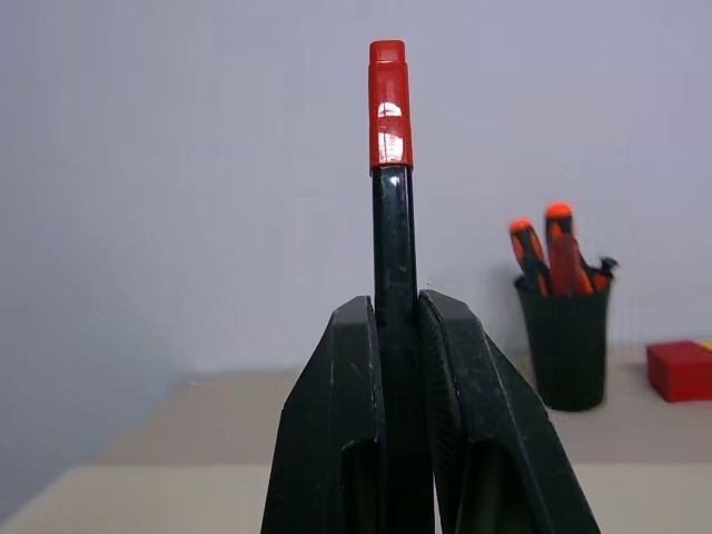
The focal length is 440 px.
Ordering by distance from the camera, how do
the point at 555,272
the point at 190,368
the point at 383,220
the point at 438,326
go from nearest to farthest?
the point at 438,326, the point at 383,220, the point at 555,272, the point at 190,368

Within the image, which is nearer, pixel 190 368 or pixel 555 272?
pixel 555 272

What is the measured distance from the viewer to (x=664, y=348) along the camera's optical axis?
406 mm

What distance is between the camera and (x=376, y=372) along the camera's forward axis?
69mm

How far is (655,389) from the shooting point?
1.335ft

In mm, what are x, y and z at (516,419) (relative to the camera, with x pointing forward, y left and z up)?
(61, -22, -21)

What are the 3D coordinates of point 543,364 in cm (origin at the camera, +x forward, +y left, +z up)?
(41.1, -17.5, -8.9)

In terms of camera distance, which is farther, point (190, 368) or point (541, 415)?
point (190, 368)

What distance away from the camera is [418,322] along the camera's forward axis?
95mm

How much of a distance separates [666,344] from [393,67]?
42.9 cm

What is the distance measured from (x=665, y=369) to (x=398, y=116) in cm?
40.4

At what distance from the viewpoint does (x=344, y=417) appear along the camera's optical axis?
0.062m

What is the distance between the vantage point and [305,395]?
0.067 metres

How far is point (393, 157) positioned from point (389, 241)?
0.022 m

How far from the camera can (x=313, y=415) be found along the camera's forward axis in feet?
0.208

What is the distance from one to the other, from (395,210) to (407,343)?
0.103 feet

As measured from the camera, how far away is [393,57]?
0.113 metres

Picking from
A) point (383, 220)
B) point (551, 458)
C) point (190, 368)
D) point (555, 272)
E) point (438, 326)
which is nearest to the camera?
point (551, 458)

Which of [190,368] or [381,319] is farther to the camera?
[190,368]

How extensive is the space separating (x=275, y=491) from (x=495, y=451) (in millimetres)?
29

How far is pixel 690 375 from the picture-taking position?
1.245 ft

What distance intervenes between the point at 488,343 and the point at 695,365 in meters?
0.415

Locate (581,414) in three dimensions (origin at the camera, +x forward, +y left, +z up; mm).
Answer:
(395, -203, -131)
